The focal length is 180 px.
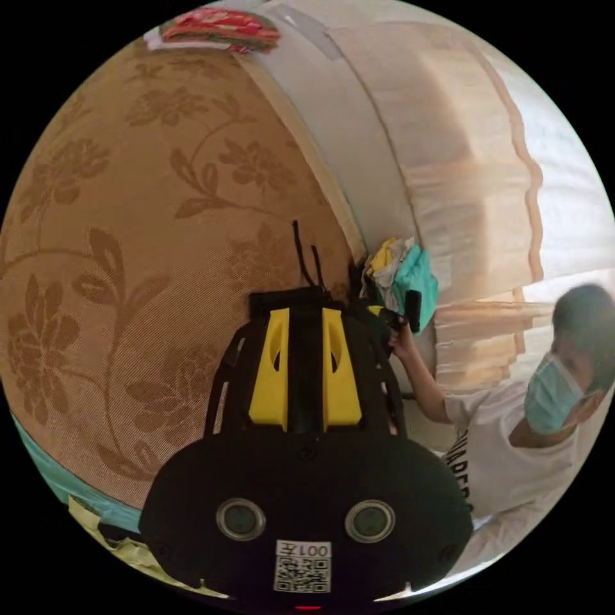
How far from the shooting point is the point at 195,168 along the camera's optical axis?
206mm

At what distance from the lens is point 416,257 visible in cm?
56.6

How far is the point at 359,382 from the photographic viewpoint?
75 mm

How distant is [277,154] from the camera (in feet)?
1.082

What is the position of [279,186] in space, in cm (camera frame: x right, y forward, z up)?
(-6.8, 34.1, 28.3)

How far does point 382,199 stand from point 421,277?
0.310 m

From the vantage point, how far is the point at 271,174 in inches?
12.69

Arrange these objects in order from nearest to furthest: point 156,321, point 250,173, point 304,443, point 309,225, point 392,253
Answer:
point 304,443 → point 156,321 → point 250,173 → point 309,225 → point 392,253

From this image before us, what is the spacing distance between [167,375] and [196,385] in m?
0.045

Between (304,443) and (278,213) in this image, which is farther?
(278,213)

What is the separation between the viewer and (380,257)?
1.876 ft

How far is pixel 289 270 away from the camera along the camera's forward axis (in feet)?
1.202

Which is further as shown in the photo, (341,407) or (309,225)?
(309,225)

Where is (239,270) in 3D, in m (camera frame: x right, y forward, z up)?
(-0.116, 0.282, 0.071)

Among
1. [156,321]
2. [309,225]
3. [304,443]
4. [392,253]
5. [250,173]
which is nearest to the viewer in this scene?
[304,443]

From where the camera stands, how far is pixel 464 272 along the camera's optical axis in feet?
1.964

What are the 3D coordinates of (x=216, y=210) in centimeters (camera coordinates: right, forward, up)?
(-15.3, 24.4, 16.8)

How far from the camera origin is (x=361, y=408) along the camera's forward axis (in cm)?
6.6

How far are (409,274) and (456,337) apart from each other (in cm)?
68.3

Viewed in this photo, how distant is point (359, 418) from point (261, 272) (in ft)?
0.972

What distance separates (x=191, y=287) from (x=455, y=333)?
3.900ft

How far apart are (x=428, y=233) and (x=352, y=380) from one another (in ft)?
2.424

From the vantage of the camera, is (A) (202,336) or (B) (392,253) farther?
(B) (392,253)
